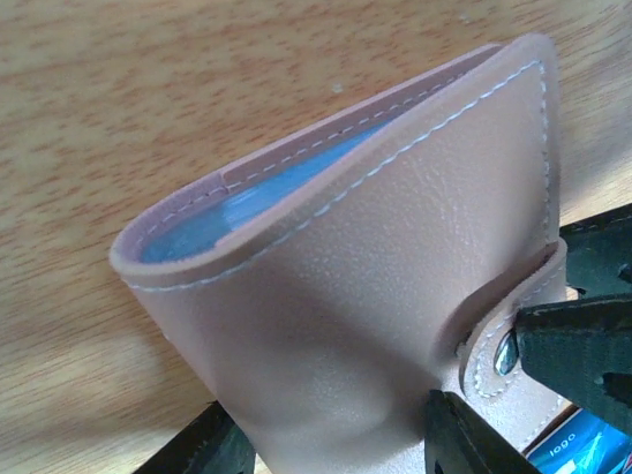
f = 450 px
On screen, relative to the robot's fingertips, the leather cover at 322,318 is higher.
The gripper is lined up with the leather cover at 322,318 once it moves 0.003 meters to the left and 0.035 meters up.
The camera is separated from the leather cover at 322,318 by 0.065 meters.
